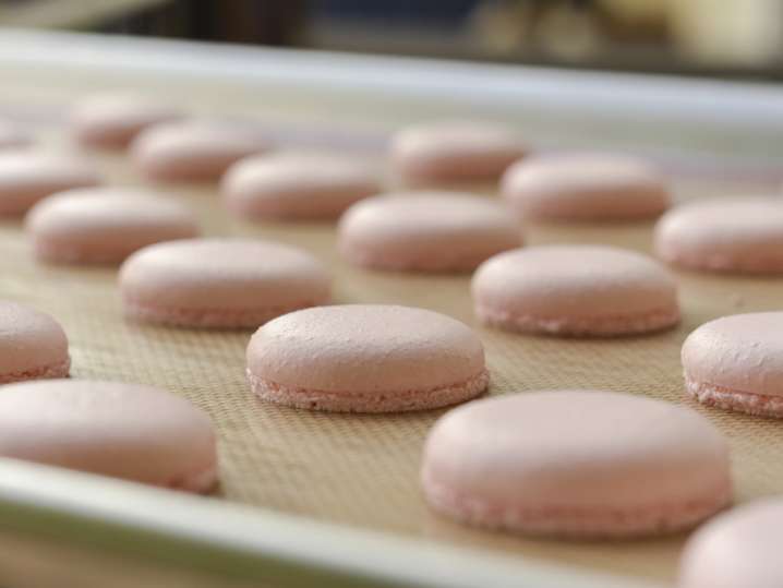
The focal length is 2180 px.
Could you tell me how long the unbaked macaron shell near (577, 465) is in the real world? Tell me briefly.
Around 0.04m long.

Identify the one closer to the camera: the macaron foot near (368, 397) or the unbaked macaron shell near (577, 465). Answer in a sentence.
The unbaked macaron shell is closer to the camera.

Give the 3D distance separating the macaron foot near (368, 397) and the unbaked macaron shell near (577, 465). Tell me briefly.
approx 0.06m

